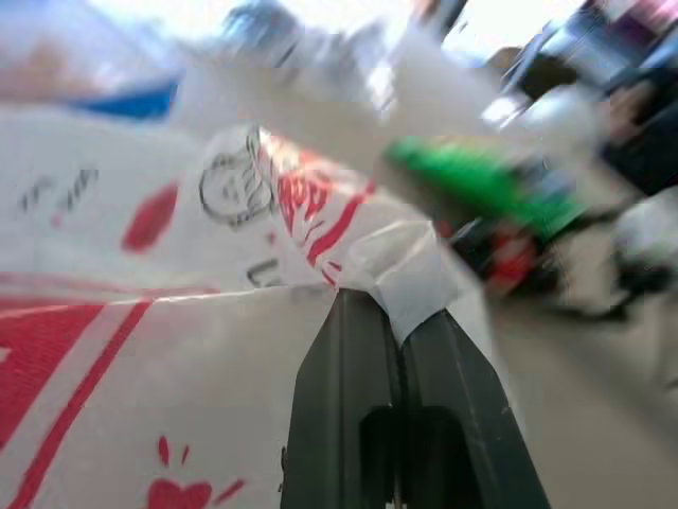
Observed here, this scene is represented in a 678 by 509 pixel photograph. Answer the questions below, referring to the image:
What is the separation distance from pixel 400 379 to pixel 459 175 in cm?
35.5

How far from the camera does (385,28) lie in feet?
1.707

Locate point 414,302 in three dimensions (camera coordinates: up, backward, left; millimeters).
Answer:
(-8, -74, -14)

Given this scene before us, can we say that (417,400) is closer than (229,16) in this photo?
Yes

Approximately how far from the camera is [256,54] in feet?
1.460

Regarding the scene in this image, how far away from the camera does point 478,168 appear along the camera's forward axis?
38.3 cm

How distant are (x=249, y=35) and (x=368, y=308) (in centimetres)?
47.3

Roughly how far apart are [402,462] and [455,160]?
0.374m

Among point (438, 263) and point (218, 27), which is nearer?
point (438, 263)

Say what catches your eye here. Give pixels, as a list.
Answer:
- plastic bag [160,350]

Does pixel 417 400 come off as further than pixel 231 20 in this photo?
No

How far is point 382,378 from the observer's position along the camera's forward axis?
0.063 metres

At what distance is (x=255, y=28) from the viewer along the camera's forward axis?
471 mm

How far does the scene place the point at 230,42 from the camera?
17.24 inches

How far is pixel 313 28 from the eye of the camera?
0.487 m

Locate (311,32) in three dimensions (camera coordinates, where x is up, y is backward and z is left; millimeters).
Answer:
(263, -485, 30)

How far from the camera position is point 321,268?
0.103 m

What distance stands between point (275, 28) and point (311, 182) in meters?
0.439
